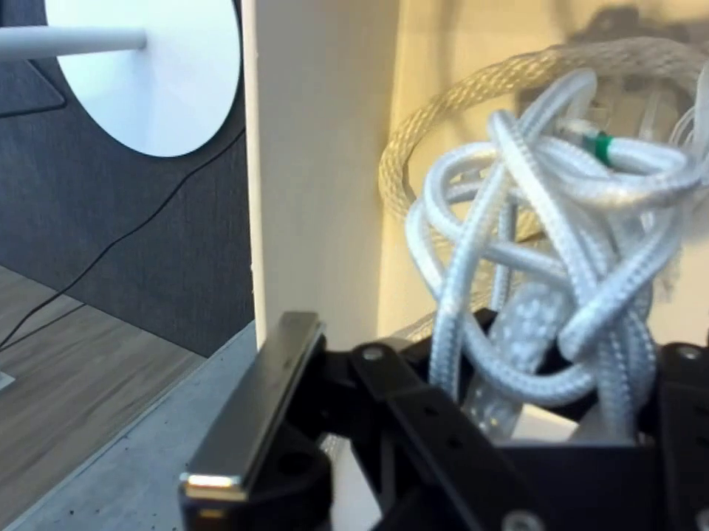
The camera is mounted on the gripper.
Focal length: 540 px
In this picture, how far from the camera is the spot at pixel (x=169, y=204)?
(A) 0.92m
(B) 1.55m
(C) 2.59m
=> B
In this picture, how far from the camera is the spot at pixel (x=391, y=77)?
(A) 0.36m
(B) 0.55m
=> A
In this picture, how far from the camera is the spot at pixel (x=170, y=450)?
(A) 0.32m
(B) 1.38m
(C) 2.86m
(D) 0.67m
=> D
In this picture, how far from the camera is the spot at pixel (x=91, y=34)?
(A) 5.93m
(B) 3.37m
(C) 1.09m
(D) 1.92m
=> C
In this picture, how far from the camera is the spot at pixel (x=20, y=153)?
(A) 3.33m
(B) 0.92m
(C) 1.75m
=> C
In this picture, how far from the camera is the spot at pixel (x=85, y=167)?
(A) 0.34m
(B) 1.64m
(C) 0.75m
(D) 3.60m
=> B
